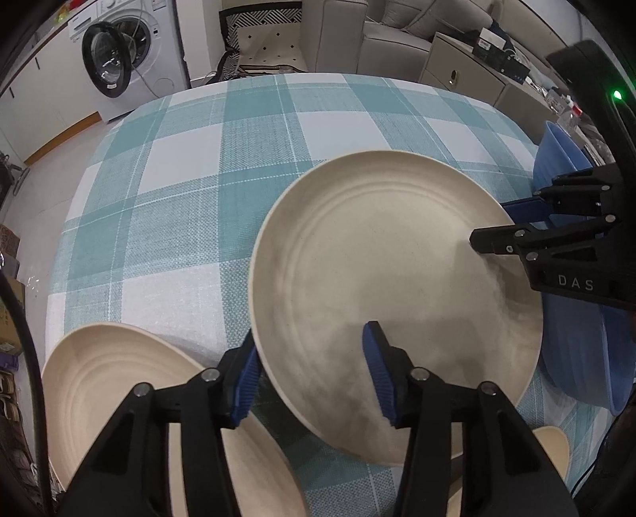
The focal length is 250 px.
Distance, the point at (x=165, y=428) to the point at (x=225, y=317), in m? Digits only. 0.076
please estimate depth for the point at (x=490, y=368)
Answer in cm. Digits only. 12.3
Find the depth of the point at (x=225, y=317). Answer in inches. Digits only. 5.1
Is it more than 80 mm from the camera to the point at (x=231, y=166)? yep
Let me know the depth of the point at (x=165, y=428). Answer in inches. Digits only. 2.3
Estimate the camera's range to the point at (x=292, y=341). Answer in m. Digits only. 0.120
